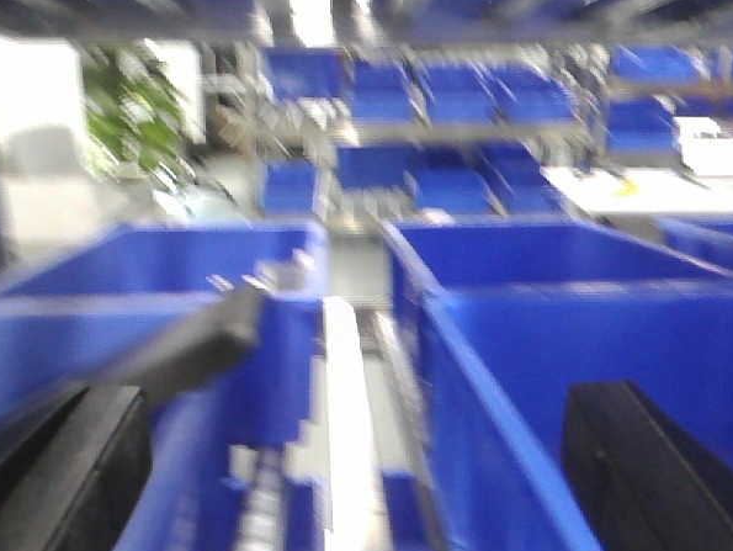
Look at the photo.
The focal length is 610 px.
Is the spot at pixel (573, 295) more distant from the camera than 500 mm? (yes/no)

yes

please estimate depth for the spot at pixel (487, 238)
Measure in mm.

1018

What's the distance from my viewpoint to the spot at pixel (527, 374)? Measure in mm.

658

If I'm looking through this camera, how far away is the spot at pixel (155, 236)? Measure in mm.

944

the depth at the spot at pixel (728, 502)? Measure in mm.

88

From the camera's point of view, is the spot at pixel (435, 259) or the spot at pixel (469, 539) farther away?

spot at pixel (435, 259)

